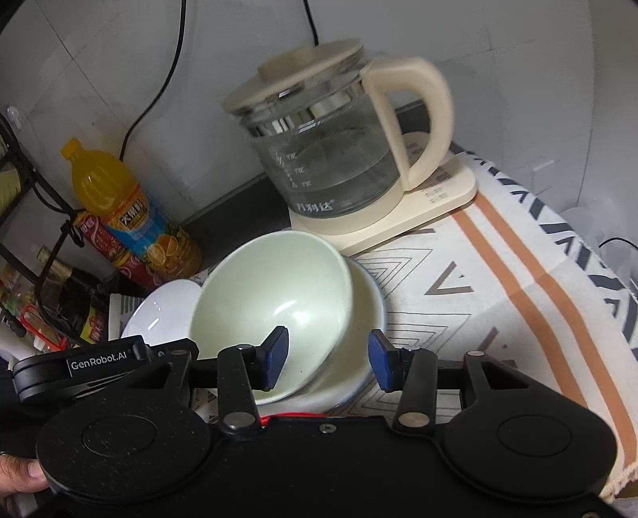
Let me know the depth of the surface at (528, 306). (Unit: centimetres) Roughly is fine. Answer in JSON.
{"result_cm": 21}
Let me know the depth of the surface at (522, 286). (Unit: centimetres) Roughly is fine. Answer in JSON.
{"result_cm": 23}
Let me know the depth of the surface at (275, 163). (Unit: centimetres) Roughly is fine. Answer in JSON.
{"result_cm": 26}
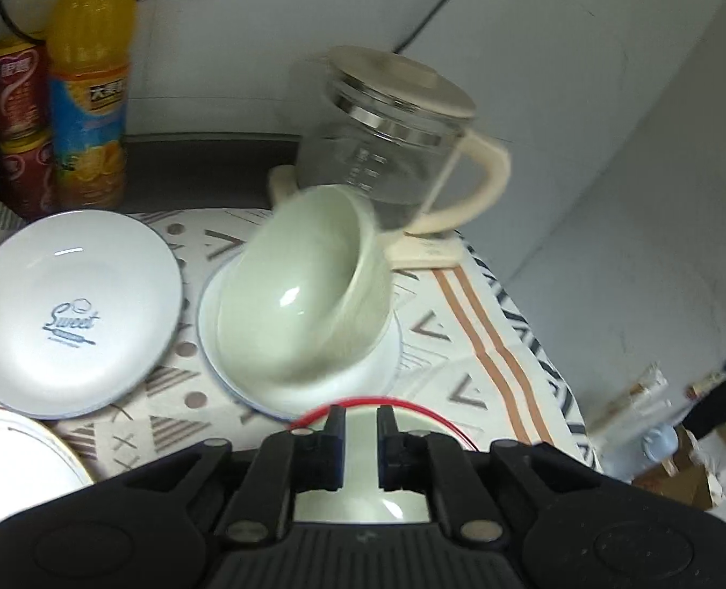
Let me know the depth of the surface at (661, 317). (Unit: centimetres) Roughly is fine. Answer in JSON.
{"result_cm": 75}
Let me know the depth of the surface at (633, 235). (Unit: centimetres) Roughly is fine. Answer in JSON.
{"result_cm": 80}
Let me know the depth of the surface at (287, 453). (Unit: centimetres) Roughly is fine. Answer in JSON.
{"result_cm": 9}
